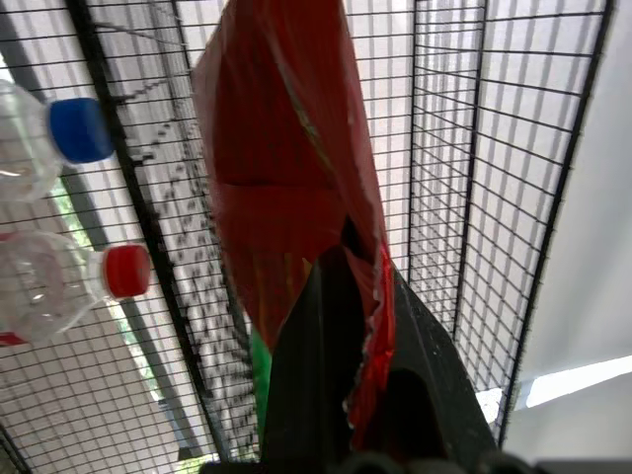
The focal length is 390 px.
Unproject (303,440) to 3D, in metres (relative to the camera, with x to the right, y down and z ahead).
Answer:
(-0.002, 0.034, 0.065)

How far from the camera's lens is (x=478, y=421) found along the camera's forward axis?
2.68 inches

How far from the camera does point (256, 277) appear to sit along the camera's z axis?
0.151m

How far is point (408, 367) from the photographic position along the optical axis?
0.068 m

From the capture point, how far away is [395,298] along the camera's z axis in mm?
76

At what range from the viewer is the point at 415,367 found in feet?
0.222

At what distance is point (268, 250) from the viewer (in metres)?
0.138

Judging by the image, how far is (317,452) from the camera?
0.205ft

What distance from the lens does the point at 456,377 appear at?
0.070 metres

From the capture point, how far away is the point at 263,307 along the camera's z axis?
15.8 centimetres
